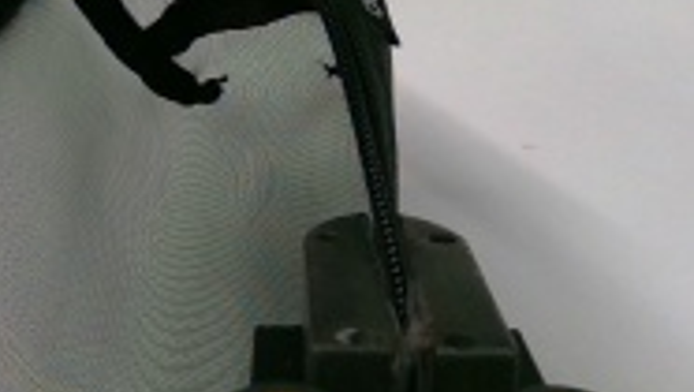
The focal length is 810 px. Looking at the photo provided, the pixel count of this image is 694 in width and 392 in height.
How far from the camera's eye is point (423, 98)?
0.849ft

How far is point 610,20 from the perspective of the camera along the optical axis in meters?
0.27

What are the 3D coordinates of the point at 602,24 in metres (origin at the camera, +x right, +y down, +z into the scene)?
(0.082, -0.055, 0.268)

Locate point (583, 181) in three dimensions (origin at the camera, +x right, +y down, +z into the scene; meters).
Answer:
(0.065, -0.004, 0.230)

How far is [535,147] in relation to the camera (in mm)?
240

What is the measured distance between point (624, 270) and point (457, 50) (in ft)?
0.31

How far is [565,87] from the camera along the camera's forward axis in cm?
25.3

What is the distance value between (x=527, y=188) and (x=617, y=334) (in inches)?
1.95

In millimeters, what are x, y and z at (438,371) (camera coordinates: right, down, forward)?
(8, 16, 75)

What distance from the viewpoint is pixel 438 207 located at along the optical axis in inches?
9.13

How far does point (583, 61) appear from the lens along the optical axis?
0.849 ft

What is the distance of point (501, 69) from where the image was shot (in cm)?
26.2

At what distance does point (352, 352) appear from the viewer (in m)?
0.08

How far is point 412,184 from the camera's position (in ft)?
0.78
